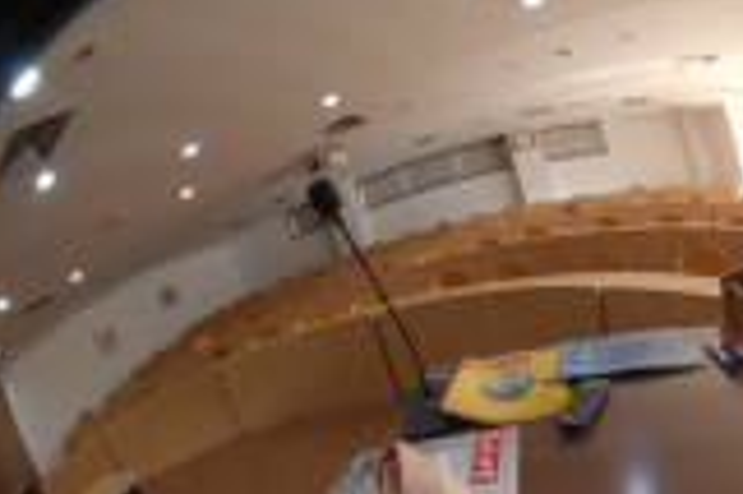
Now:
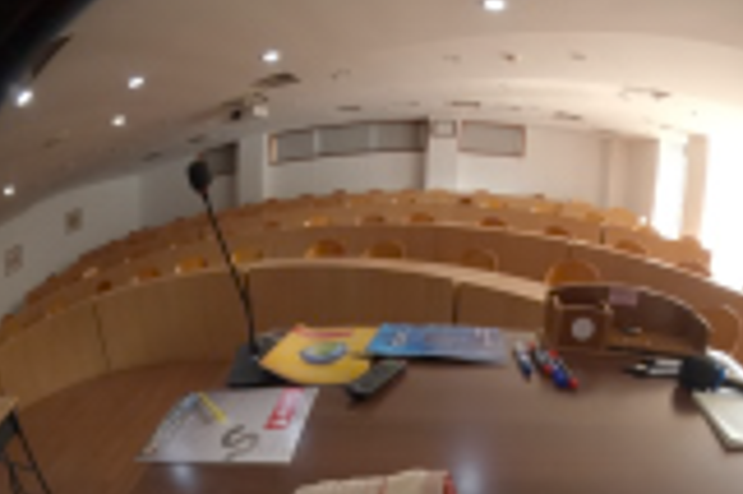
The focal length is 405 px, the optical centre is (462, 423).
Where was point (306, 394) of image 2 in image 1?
[506, 436]
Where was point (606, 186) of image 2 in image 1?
[694, 164]
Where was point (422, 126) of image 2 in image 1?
[502, 143]
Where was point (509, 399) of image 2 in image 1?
[731, 404]
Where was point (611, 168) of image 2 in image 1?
[693, 144]
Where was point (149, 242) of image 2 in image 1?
[260, 305]
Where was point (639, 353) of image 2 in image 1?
out of view
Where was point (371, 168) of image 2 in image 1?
[466, 194]
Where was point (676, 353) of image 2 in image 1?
out of view
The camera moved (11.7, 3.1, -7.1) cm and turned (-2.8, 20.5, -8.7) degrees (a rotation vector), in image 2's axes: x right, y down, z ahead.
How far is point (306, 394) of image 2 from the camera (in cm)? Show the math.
Same point in image 1: (506, 436)
Lens distortion: too large to triangulate
Depth ≈ 64.3 cm
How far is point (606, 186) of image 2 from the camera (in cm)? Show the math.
Same point in image 1: (694, 164)
Lens distortion: too large to triangulate
Depth ≈ 612.3 cm
